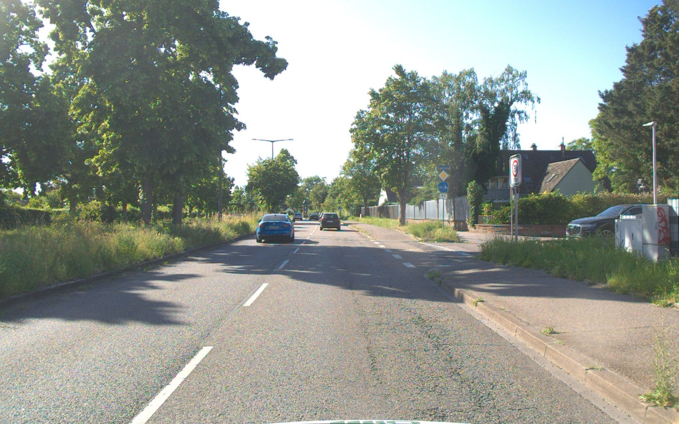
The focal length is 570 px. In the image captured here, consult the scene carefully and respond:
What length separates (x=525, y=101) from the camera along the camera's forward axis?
52116 mm

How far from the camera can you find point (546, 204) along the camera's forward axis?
30135 millimetres

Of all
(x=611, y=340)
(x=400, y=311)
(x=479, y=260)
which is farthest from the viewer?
(x=479, y=260)

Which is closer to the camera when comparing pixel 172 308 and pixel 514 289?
pixel 172 308

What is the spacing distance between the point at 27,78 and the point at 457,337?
3773 centimetres

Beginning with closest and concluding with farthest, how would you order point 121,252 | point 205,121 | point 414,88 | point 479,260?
point 121,252
point 479,260
point 205,121
point 414,88

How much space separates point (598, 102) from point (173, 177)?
32.2m

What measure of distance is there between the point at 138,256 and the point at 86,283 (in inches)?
150

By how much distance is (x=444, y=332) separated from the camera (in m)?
7.58

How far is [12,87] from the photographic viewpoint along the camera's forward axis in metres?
36.0

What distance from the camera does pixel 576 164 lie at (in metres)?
57.4

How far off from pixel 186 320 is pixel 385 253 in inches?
544

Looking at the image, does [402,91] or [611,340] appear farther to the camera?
[402,91]

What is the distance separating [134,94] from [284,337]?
15.2 m

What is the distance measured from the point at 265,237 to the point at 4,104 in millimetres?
24667

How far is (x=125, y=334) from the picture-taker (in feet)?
24.5

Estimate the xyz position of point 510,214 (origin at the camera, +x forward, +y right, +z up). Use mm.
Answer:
(31321, 9049, -314)

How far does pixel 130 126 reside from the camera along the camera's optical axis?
69.1ft

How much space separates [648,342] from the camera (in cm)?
612

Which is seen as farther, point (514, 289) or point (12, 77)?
point (12, 77)

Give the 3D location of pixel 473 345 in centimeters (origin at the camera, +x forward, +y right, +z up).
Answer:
(678, 152, -155)

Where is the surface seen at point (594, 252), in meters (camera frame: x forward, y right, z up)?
(11.74, 5.13, -0.87)

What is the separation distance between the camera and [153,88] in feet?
70.0
